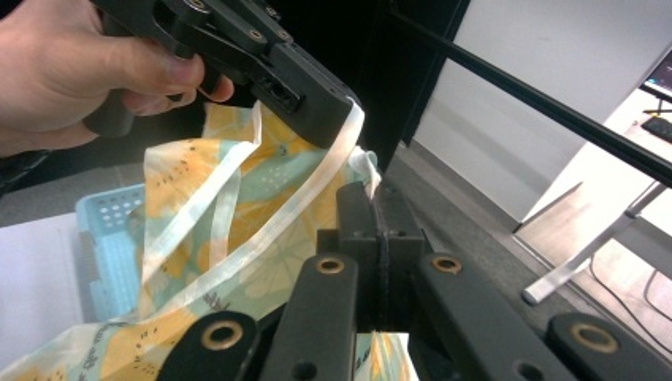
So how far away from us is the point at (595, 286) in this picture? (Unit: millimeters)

1534

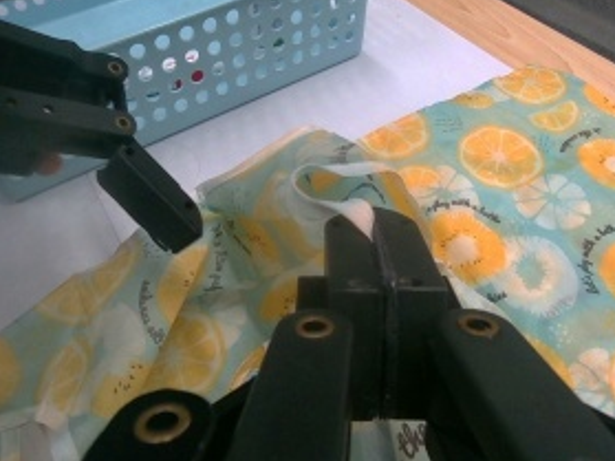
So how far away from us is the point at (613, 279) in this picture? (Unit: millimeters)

240

